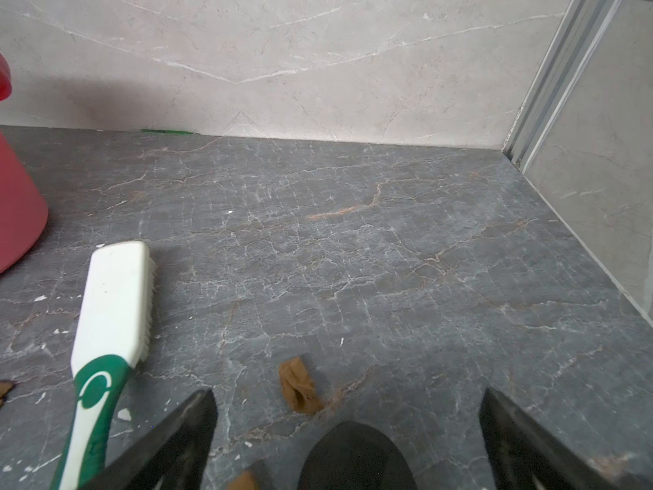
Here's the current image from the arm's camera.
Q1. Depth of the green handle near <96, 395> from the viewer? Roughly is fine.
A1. 15 cm

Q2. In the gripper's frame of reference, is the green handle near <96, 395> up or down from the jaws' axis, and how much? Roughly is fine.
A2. down 4 cm

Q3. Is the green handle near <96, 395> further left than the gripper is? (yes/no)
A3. yes

